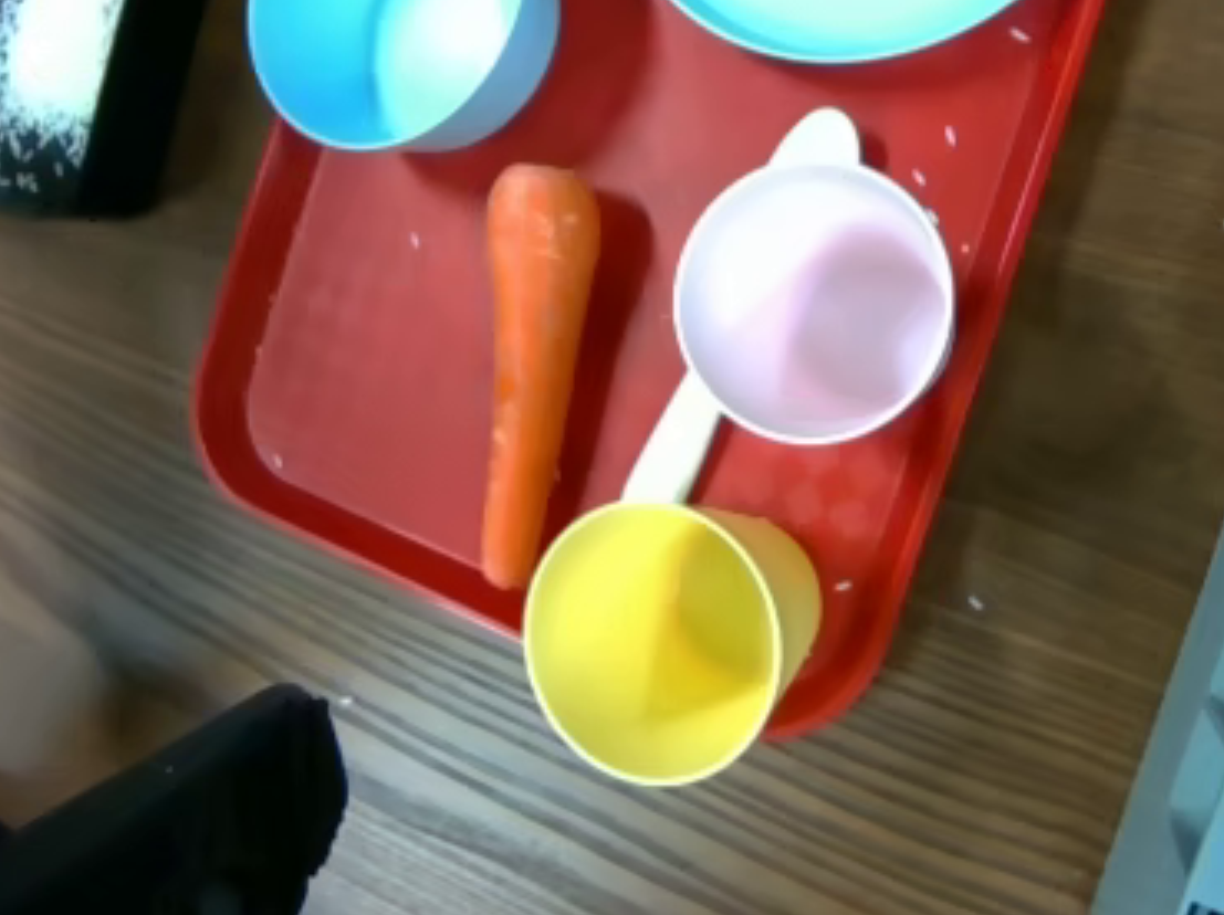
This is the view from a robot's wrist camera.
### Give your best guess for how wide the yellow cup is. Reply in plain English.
0.078 m or so.

